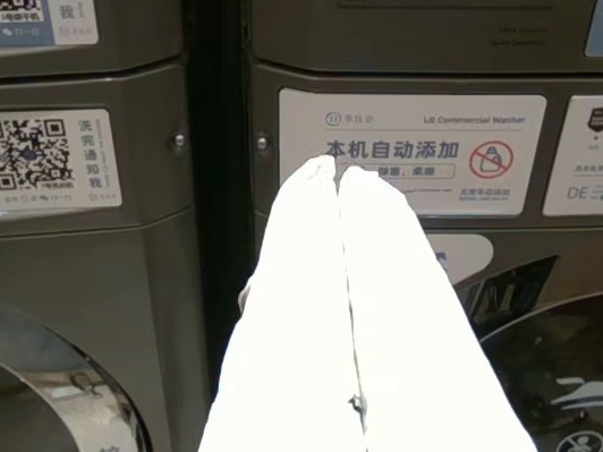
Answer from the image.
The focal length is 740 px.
Question: Does the camera see the point at 430,70 at a greater distance than the point at 592,372?
Answer: no

Question: Assess if the point at 205,280 is at a larger distance from the camera than the point at 469,82.
Answer: yes

Question: the depth at the point at 180,300? A rough figure will do. Write numbers in words.
Answer: sixty-eight centimetres

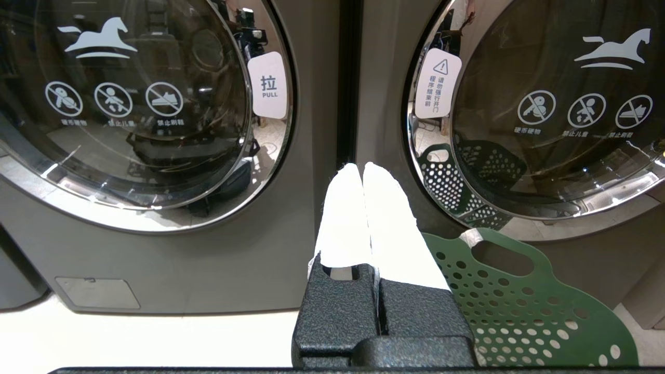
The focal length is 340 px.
Question: Does the camera see the point at 517,29 at a greater distance than the basket located at 520,307?
Answer: no

Question: Assess if the point at 210,288 is at a larger distance from the camera than the point at 443,31.
Answer: yes

Question: the depth at the point at 487,126? A rough figure will do. Write numbers in words.
Answer: fifty-three centimetres

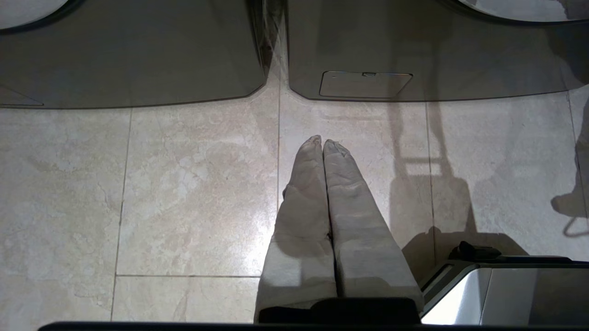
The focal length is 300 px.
Question: Does the camera see the point at 312,19 at a greater distance than the floor located at 184,184?
Answer: no

Question: Assess if the point at 474,267 is at a larger distance from the camera than the point at 392,194.
Answer: no

Question: the depth at the point at 395,139? A rough figure will do. Write numbers in words.
Answer: sixty-seven centimetres

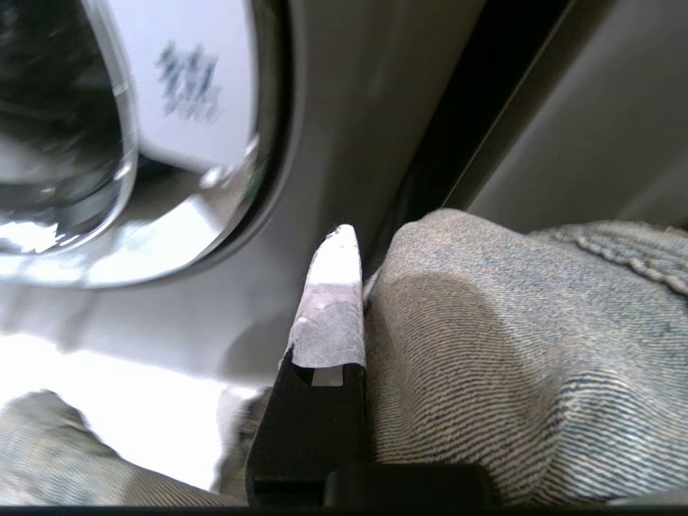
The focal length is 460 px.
Question: Does the camera see the point at 171,116 at a greater distance than the point at 357,205?
Answer: no

Question: Assess if the point at 140,409 is at a larger distance from the camera than the point at 541,111.
Answer: yes

Question: the depth at the point at 183,217? A rough figure will do. Write numbers in words.
Answer: thirty-one centimetres

